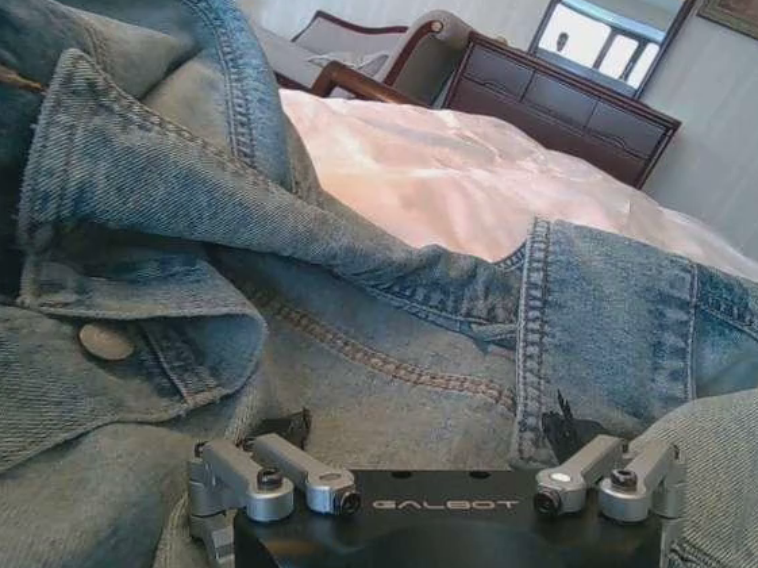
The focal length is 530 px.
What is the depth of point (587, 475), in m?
0.131
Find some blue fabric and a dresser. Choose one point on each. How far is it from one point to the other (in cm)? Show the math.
Blue fabric: pixel (152, 200), depth ≈ 19.6 cm
Dresser: pixel (580, 119), depth ≈ 269.8 cm
Difference in the image plane ≈ 134.8 cm
Depth difference = 269.8 − 19.6 = 250.2 cm
Distance = √(difference in the image plane² + depth difference²) = √(134.8² + 250.2²) = 284.2 cm
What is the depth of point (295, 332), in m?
0.234
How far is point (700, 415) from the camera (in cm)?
21.7
